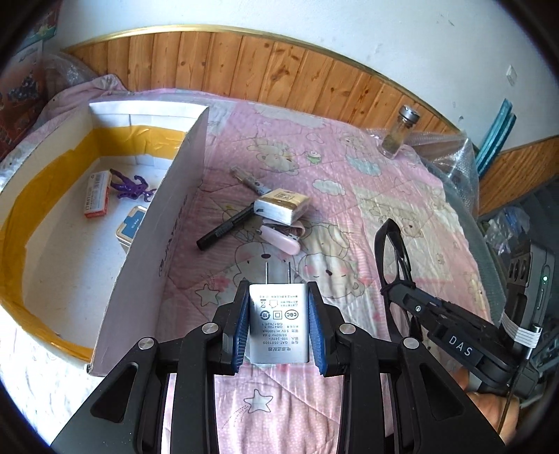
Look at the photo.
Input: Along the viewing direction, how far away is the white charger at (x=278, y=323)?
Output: 101 mm
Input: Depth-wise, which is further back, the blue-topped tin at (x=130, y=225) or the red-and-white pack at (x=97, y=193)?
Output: the red-and-white pack
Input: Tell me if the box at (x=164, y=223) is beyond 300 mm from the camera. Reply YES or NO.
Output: NO
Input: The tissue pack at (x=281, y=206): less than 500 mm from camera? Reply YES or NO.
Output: YES
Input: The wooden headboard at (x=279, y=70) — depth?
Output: 505 mm
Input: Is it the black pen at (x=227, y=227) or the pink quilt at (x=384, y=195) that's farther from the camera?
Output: the pink quilt
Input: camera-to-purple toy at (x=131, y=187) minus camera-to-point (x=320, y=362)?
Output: 191 mm
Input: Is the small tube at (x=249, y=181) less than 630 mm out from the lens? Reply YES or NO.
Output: YES
